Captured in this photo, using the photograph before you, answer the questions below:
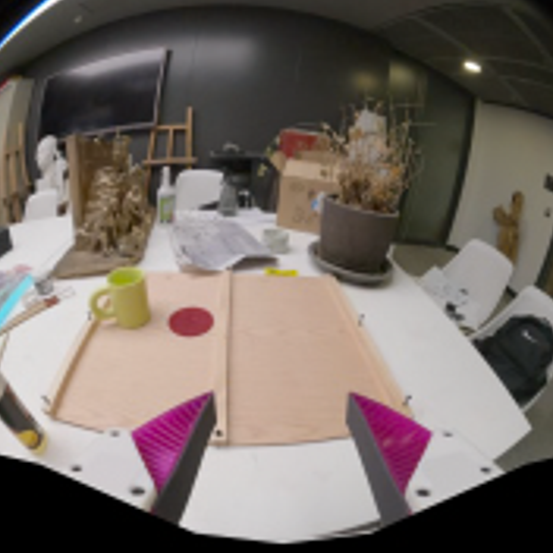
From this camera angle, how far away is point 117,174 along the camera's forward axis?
744 mm

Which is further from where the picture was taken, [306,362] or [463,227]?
[463,227]

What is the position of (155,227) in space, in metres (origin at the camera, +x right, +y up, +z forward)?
(-0.461, 0.191, 0.966)

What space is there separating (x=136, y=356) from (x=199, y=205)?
165.1 cm

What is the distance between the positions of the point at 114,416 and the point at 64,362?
144mm

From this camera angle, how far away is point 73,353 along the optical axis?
1.187 ft

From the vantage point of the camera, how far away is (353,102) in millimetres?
2342

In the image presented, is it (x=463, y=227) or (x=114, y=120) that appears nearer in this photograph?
(x=114, y=120)

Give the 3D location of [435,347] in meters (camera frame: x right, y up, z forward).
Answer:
(0.352, -0.153, 0.522)

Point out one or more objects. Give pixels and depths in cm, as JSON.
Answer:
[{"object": "tan mat", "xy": [230, 353], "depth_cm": 45.5}, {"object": "dark pot", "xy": [356, 240], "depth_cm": 69.9}, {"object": "small dark-red disc", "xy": [193, 322], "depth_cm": 51.2}, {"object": "yellow-green mug", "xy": [124, 300], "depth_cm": 43.7}]

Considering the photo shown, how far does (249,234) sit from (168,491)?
35.27 inches

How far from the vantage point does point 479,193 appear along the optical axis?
299.9cm

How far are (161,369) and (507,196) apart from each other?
407.7 cm

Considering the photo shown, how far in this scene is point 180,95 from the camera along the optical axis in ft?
6.641

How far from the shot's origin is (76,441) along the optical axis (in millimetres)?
243

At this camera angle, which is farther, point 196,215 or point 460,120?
point 460,120

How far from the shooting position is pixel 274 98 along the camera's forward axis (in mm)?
2221

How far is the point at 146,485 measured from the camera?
0.198 ft
